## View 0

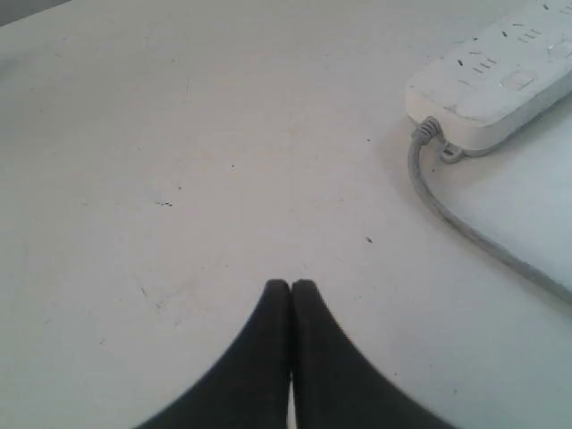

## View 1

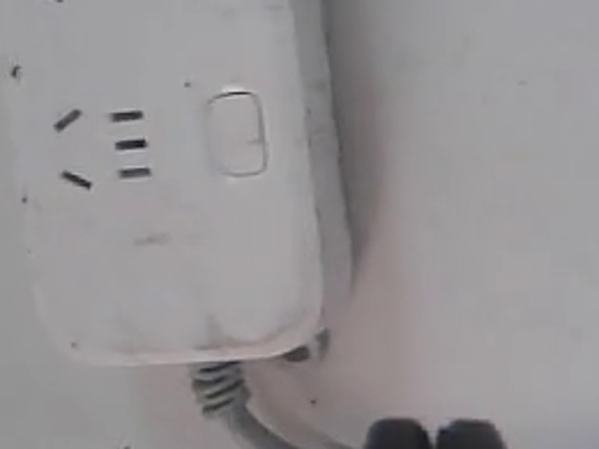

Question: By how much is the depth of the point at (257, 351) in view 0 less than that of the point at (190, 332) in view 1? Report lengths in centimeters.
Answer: 16.8

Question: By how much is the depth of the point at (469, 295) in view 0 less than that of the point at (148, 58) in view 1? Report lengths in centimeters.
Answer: 4.6

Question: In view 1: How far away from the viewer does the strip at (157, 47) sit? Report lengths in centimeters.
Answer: 24.5

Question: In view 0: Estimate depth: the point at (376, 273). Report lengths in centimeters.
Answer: 21.6

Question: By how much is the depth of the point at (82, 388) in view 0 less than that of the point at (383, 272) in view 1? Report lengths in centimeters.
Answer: 5.0

